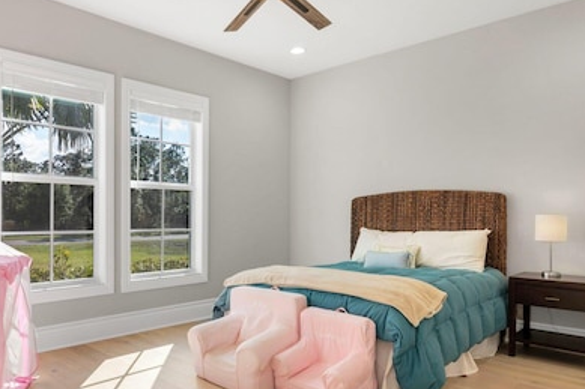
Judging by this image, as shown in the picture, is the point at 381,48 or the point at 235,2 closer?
the point at 235,2

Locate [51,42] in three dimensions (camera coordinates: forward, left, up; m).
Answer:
(3.50, 1.97, 1.24)

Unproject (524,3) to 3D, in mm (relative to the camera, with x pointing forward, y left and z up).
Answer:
(4036, -1852, 1546)

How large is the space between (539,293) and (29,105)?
4.21m

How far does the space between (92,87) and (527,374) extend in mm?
4019

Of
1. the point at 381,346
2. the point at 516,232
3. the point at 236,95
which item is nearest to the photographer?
the point at 381,346

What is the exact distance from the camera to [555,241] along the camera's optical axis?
3.68 metres

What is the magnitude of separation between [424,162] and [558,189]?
116cm

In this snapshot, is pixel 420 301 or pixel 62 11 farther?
pixel 62 11

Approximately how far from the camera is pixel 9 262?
230 cm

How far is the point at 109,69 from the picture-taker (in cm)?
388

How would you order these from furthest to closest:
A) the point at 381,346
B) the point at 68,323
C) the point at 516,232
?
1. the point at 516,232
2. the point at 68,323
3. the point at 381,346

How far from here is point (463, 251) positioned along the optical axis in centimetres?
410

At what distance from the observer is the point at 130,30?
4.07 metres

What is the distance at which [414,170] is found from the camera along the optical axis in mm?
4822

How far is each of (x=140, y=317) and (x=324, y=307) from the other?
6.55ft

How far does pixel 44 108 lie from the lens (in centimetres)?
354

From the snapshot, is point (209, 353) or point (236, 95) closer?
point (209, 353)

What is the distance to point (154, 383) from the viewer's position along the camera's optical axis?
9.21 feet

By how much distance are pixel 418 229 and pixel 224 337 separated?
7.89 ft

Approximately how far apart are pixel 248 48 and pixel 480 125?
236 centimetres

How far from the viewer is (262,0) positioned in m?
2.88

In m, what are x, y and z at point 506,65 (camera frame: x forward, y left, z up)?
(4.31, -1.84, 1.13)
